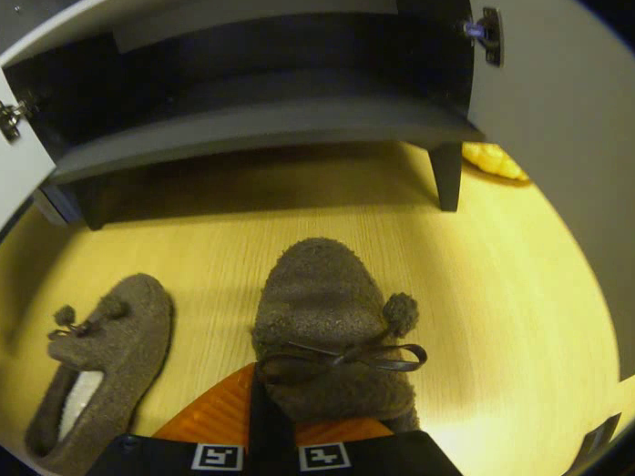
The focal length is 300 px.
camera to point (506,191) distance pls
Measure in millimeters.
Approximately 344 millimeters.
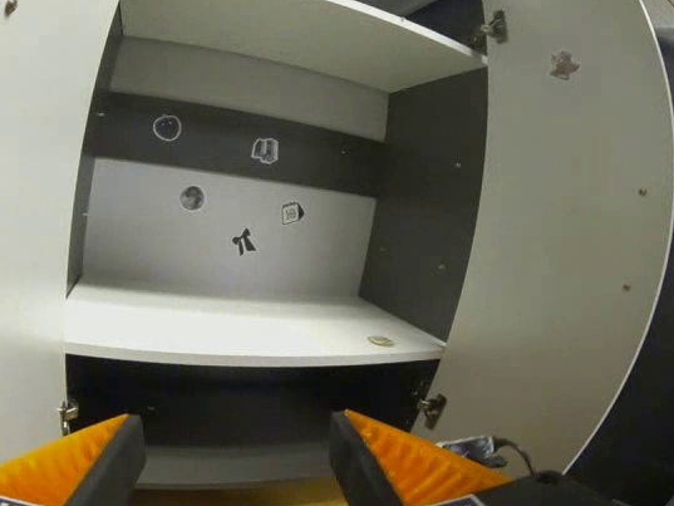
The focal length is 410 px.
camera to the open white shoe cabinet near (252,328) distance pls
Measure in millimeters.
Approximately 489 millimeters.
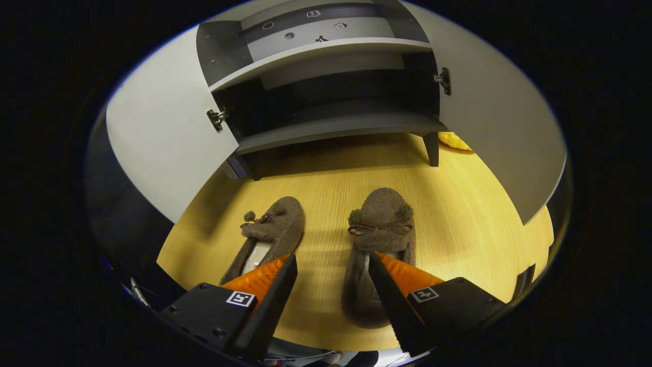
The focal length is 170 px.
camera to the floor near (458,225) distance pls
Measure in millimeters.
Approximately 202 millimeters.
